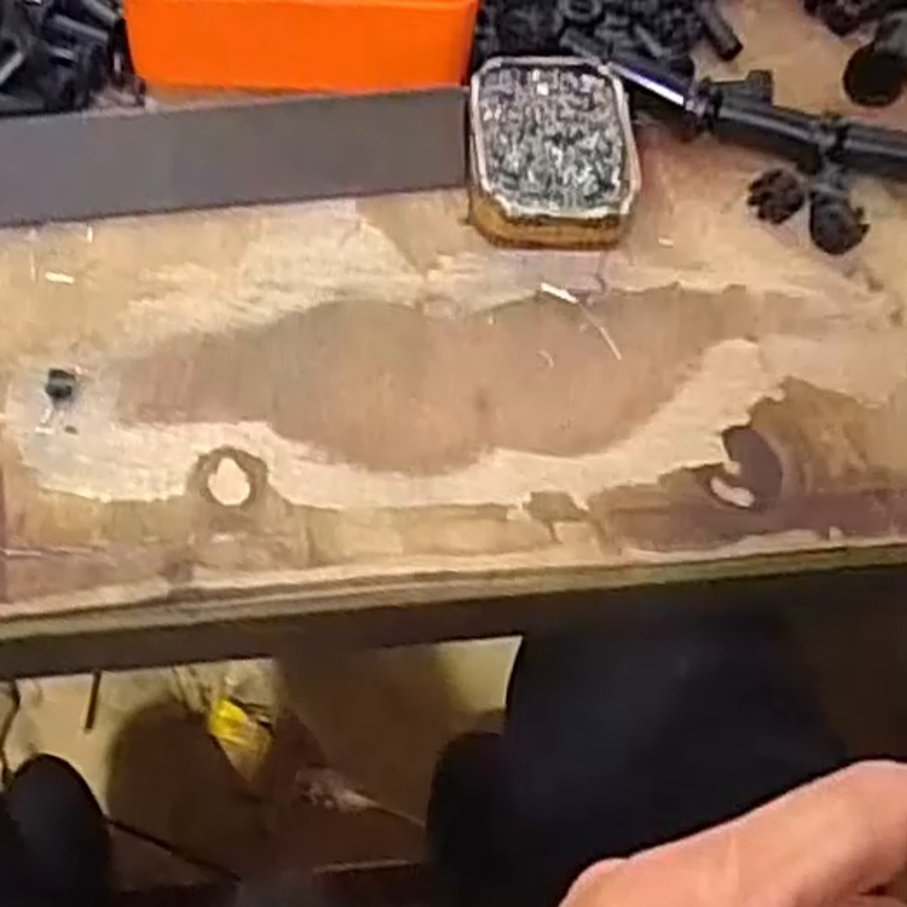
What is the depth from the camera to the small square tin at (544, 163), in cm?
44.1
